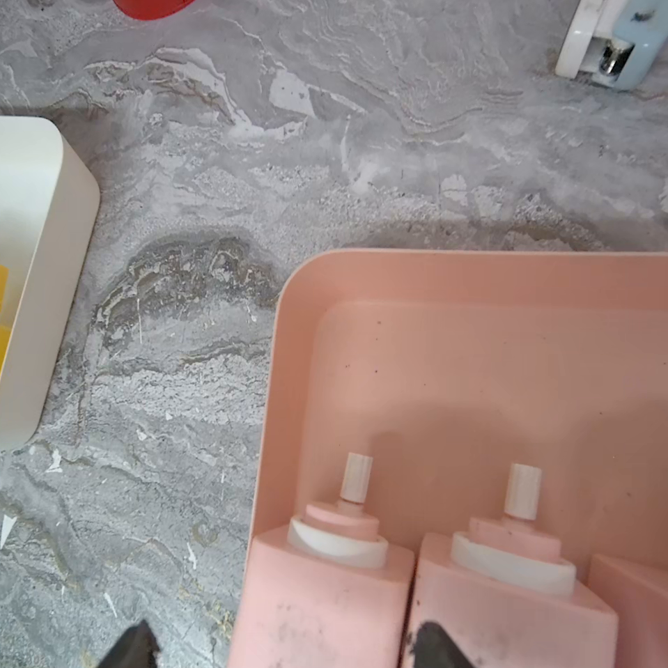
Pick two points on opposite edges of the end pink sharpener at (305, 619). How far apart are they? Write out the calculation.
Physical span ≈ 5.2 cm
Edge pixels: (238, 609), (401, 635)
Span in pixels = √((401 - 238)² + (635 - 609)²) = 165 px
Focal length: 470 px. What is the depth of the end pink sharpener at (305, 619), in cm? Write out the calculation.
Distance = focal length · physical span / span in pixels = 470 · 5.2 / 165 = 14.8 cm
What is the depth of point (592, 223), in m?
0.212
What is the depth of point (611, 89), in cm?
21.6
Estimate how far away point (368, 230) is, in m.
0.243
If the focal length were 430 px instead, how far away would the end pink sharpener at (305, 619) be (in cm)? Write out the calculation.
Distance = focal length · physical span / span in pixels = 430 · 5.2 / 165 = 13.6 cm
